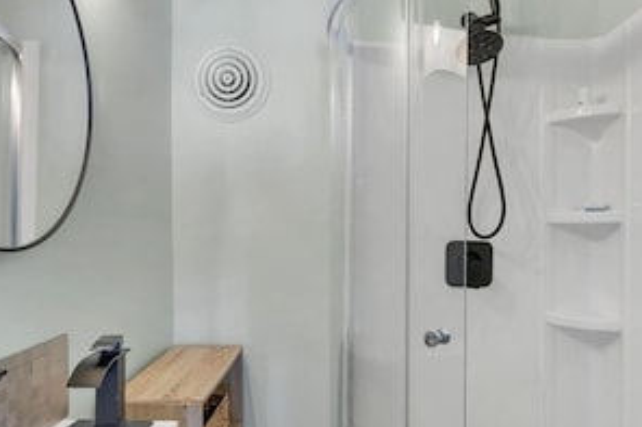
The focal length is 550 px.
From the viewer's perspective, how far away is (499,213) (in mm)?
1861

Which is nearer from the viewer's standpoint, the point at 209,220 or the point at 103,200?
the point at 103,200

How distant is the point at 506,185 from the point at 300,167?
30.4 inches

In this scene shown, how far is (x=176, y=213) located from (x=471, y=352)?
1226 millimetres

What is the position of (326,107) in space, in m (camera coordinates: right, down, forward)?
(0.02, -0.41, 2.18)

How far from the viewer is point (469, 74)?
1778 millimetres

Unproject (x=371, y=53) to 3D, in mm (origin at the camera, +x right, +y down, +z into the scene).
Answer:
(163, -510, 1798)

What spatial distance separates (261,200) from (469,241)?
0.82 metres

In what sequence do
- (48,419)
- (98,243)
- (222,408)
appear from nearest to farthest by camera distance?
(48,419) → (98,243) → (222,408)

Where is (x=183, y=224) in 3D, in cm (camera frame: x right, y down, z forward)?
(-55, 5, 219)

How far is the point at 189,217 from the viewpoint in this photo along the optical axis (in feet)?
7.19

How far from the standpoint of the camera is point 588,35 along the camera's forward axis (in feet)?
6.17

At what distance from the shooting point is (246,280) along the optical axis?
2.17m

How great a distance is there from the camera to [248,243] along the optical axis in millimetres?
2176

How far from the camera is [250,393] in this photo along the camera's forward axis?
84.5 inches

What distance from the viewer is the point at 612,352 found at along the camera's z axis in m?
1.86

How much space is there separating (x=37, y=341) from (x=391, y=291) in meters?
0.97

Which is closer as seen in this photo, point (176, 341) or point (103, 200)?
point (103, 200)

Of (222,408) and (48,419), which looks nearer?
(48,419)

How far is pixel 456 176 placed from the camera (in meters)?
1.74

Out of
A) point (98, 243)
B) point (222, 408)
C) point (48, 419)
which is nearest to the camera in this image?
point (48, 419)

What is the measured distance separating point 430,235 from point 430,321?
27 cm

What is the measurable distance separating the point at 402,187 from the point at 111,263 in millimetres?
895
